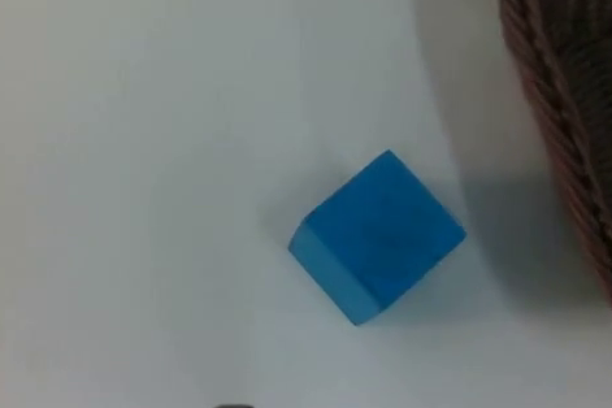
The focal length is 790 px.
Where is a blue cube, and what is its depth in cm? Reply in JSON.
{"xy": [378, 234], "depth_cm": 31.6}
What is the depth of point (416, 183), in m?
0.325
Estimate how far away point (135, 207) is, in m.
0.357
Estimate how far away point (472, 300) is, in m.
0.365
